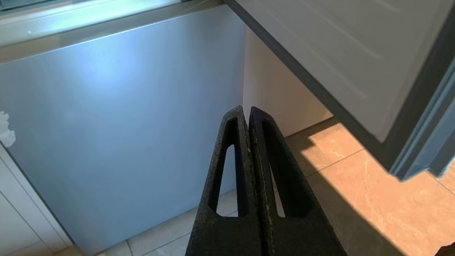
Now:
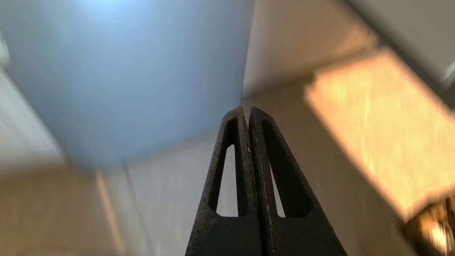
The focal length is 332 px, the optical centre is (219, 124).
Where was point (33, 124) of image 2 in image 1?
[34, 204]
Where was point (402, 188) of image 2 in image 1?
[415, 244]
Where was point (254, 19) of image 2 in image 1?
[244, 87]
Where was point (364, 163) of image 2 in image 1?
[371, 220]
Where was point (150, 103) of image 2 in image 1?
[150, 174]
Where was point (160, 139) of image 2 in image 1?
[162, 210]
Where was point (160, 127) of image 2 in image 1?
[161, 198]
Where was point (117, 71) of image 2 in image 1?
[117, 145]
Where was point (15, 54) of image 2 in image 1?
[20, 134]
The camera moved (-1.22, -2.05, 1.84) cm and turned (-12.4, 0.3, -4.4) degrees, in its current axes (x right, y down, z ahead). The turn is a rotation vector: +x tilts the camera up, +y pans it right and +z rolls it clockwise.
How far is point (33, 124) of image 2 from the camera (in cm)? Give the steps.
Same point in image 1: (34, 204)
Lens distortion: small
Corrected for the turn = (34, 204) rotated by (12.4, -0.3, 4.4) degrees = (33, 117)
Disparity in y = 117 - 124 = -7 px, too small to triangulate
Depth ≈ 101.3 cm
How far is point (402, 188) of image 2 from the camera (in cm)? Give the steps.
Same point in image 1: (415, 244)
Lens distortion: small
Corrected for the turn = (415, 244) rotated by (12.4, -0.3, 4.4) degrees = (395, 181)
Disparity in x = 395 - 402 = -7 px, too small to triangulate
Depth ≈ 124.4 cm
